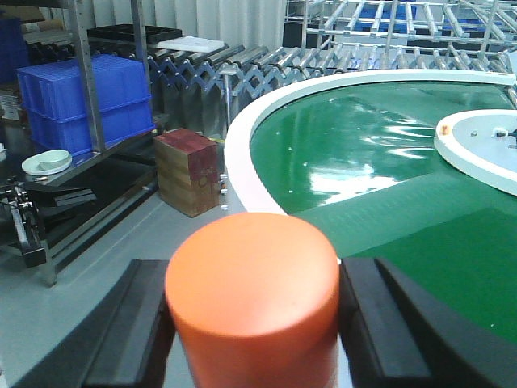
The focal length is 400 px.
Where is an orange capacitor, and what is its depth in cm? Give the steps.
Position in the image: (252, 291)
Opposite edges: (167, 300), (337, 300)
Span in the image = 337 − 167 = 170 px
Physical span ≈ 4.1 cm
Distance = focal length × physical span / span in the image = 400 × 4.1 / 170 = 9.6 cm
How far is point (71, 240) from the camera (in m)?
1.75
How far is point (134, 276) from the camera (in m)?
0.11
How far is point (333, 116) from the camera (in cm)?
127.7
